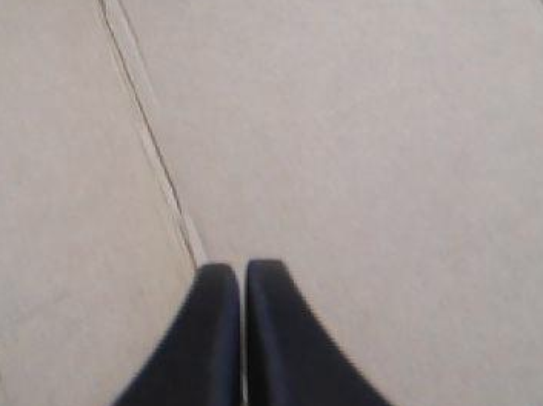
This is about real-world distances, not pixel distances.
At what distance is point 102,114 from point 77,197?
0.120 ft

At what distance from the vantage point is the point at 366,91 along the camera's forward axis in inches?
11.99

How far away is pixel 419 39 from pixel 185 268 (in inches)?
5.19

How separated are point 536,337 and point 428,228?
5.3cm

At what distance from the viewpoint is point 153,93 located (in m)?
0.30

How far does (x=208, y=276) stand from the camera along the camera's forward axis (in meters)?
0.11

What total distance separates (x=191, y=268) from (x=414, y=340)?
8.6 centimetres

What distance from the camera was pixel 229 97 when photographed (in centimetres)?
30.3

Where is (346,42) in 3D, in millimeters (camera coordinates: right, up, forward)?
(31, 66, 308)

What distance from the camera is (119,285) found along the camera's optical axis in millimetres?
274

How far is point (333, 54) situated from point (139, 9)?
8.3 centimetres

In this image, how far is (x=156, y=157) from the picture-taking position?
297 mm

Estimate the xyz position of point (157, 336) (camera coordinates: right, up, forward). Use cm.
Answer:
(-4.0, -4.7, 27.5)

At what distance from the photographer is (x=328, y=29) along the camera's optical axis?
1.013 ft

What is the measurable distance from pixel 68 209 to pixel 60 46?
0.07m

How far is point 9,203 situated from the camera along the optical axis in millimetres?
262

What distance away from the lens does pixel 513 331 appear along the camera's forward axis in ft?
0.95

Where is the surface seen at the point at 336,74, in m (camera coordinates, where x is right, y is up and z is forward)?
(0.026, 0.052, 0.306)
